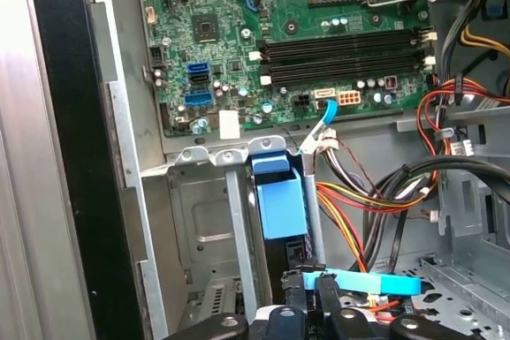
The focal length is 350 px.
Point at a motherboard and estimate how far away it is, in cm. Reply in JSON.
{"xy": [263, 33], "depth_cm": 29.3}
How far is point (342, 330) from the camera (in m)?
0.105
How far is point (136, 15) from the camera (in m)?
0.272
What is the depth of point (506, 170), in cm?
22.4
